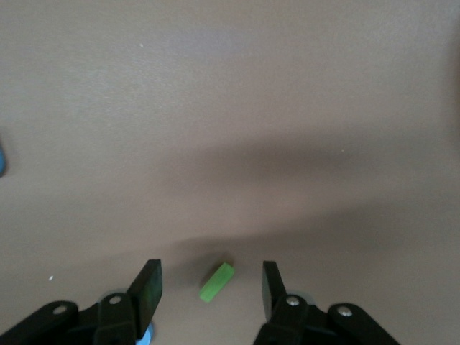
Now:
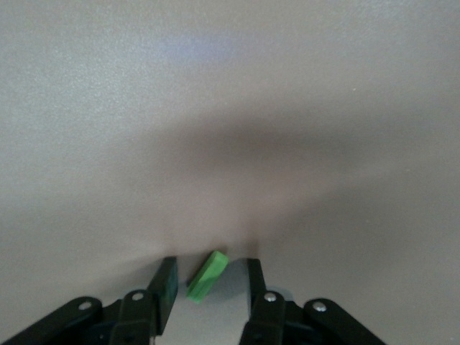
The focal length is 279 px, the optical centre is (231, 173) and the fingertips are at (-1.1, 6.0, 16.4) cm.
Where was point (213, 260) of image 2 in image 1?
[222, 265]
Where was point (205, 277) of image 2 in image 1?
[217, 279]
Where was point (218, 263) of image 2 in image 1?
[227, 268]
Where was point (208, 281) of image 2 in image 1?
[219, 283]
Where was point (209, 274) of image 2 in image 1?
[220, 277]
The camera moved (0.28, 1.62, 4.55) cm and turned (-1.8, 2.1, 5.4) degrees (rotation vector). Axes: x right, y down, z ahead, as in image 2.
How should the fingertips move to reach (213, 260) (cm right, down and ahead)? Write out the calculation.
In image 1: (222, 265)
Lens distortion: small
Corrected for the turn = (222, 265) rotated by (1.8, -2.1, -5.4) degrees = (220, 256)
Shift in x = 220 − 213 = 7 px, too small to triangulate
Depth by eye ≈ 15.2 cm
Right of the camera = (x − centre x) × depth / focal length = (213 − 231) × 15.2 / 279 = -1.0 cm
Down from the camera = (y − centre y) × depth / focal length = (260 − 173) × 15.2 / 279 = 4.7 cm
Offset = (right, down, depth) − fingertips = (-1.0, 4.7, 15.2) − (-1.1, 6.0, 16.4) = (0.1, -1.3, -1.2) cm
Between the fingers? maybe
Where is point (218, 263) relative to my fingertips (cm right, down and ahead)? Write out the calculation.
In image 1: (227, 268)
Lens distortion: small
Corrected for the turn = (227, 268) rotated by (1.8, -2.1, -5.4) degrees = (225, 259)
Shift in x = 225 − 218 = 7 px, too small to triangulate
Depth by eye ≈ 15.2 cm
Right of the camera = (x − centre x) × depth / focal length = (218 − 231) × 15.2 / 279 = -0.7 cm
Down from the camera = (y − centre y) × depth / focal length = (263 − 173) × 15.2 / 279 = 4.9 cm
Offset = (right, down, depth) − fingertips = (-0.7, 4.9, 15.2) − (-1.1, 6.0, 16.4) = (0.4, -1.1, -1.2) cm
Between the fingers? maybe
